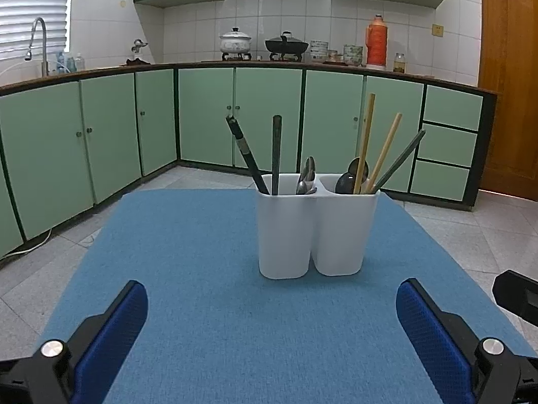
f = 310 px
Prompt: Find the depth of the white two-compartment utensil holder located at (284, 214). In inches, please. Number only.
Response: 14.0

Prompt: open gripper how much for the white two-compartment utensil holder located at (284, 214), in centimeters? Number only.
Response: 6.8

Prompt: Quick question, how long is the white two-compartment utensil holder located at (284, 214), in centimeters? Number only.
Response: 13.6

